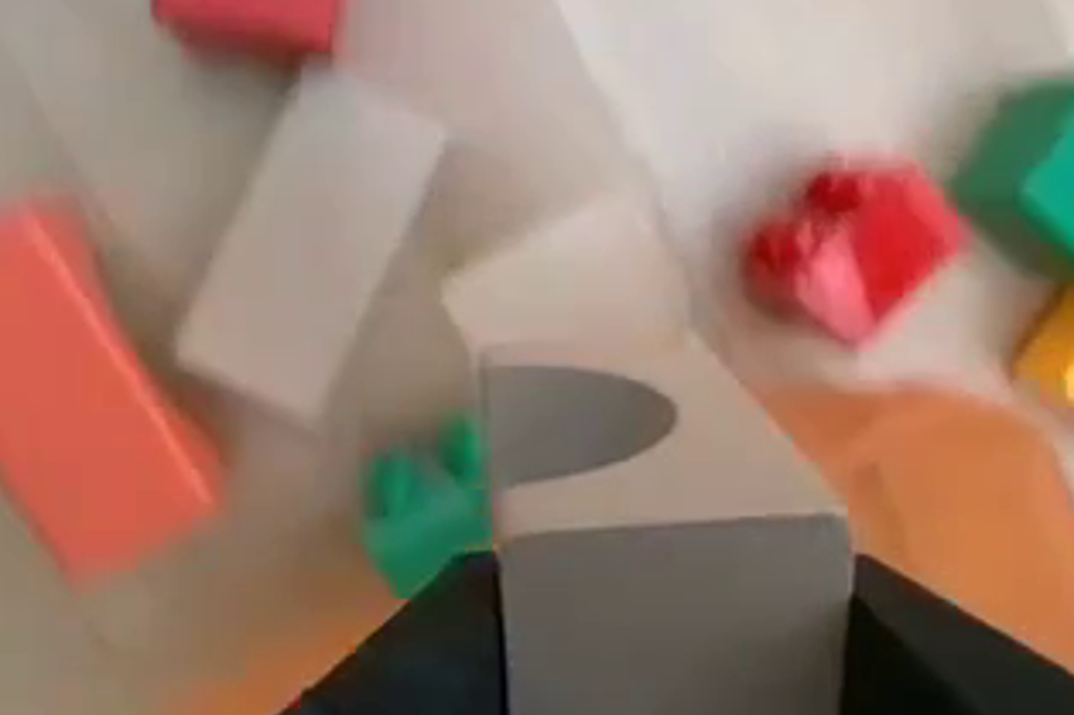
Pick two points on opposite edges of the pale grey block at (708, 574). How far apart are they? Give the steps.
Physical size ≈ 2.9 cm
Opposite edges: (504, 590), (852, 564)
Size in pixels = √((852 - 504)² + (590 - 564)²) = 349 px
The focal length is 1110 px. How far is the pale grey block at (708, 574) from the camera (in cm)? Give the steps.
Depth = focal length × physical size / size in pixels = 1110 × 2.9 / 349 = 9.2 cm
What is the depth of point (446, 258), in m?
0.224
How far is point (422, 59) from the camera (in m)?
0.215
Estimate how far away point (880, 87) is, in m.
0.231
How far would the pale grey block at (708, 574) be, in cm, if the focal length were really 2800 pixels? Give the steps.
Depth = focal length × physical size / size in pixels = 2800 × 2.9 / 349 = 23.3 cm
